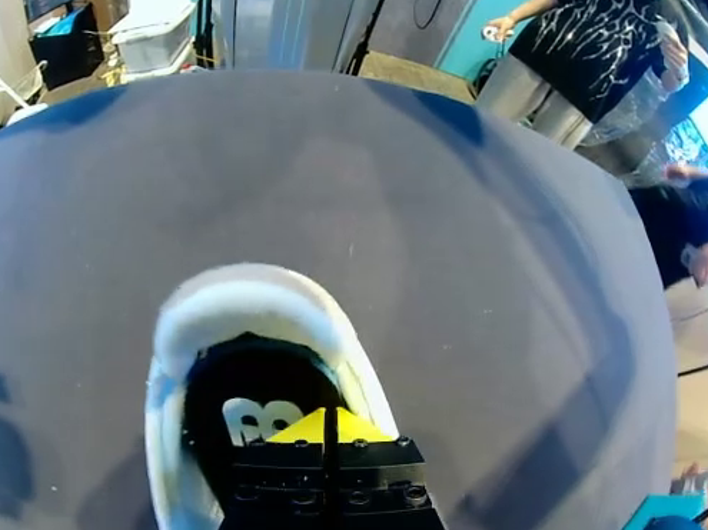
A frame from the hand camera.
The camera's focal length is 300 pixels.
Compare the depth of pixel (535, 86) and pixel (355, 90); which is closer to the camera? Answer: Going with pixel (355, 90).
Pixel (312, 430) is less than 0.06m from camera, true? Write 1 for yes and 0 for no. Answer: 0
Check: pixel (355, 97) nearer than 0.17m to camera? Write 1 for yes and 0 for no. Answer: 0
